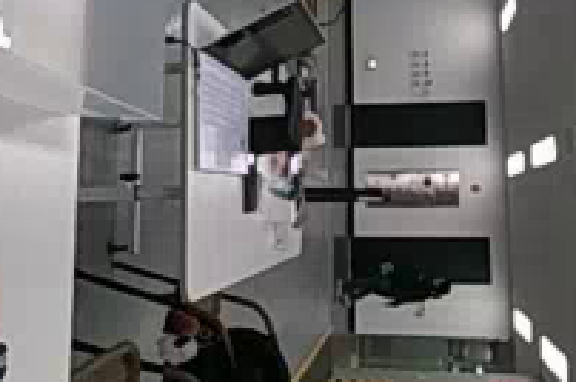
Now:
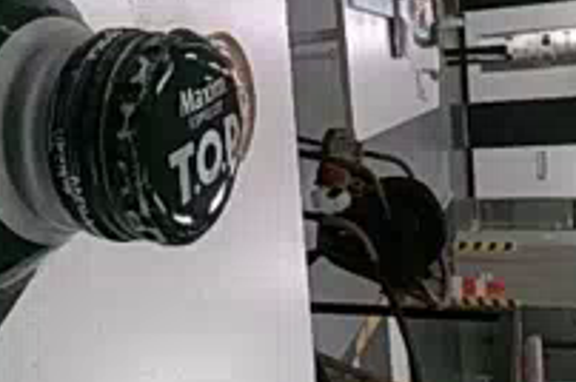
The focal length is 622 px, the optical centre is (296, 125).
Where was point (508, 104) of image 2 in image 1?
[390, 239]
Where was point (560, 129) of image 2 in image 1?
[437, 268]
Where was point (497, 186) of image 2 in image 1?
[376, 322]
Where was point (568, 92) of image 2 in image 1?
[446, 232]
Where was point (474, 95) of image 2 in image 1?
[359, 229]
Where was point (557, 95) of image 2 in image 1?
[435, 235]
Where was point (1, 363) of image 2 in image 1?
out of view
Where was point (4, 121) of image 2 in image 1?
out of view
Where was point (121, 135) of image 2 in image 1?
out of view
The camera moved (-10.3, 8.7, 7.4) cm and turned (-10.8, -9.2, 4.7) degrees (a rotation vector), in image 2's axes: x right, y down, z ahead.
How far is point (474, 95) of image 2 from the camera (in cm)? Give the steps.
Match in image 1: (359, 229)
Lens distortion: small
With the camera's turn undone = (359, 229) rotated by (10.8, 9.2, -4.7) degrees = (465, 102)
Shift in x = 465 - 474 = -9 px, too small to triangulate
Depth: about 733.0 cm
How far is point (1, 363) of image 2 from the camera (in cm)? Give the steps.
Match in image 1: out of view, so can't triangulate
Depth: about 24.1 cm
